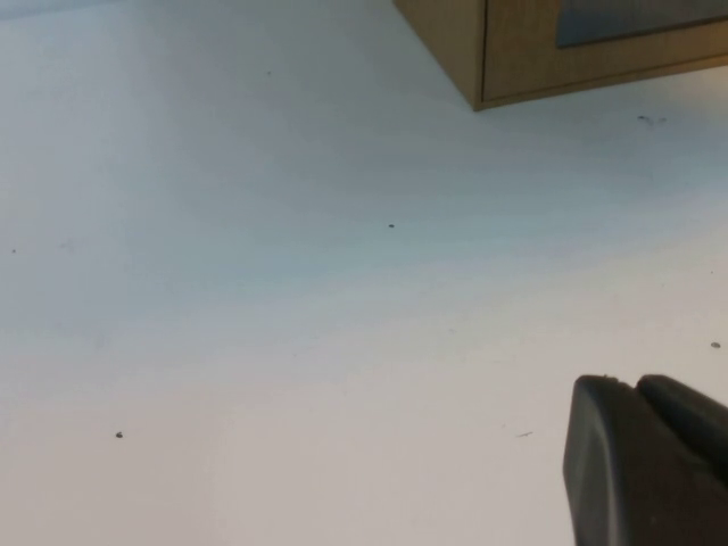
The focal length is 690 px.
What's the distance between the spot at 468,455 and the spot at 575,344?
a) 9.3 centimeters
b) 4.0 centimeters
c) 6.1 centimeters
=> c
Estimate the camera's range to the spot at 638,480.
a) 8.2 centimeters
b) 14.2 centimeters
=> a
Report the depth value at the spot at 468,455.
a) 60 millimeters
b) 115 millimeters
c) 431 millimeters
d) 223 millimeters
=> d
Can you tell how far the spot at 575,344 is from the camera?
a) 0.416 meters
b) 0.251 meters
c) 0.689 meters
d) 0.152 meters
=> b
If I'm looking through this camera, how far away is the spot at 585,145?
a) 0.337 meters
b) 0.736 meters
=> a
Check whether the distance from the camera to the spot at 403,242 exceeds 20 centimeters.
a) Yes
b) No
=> a
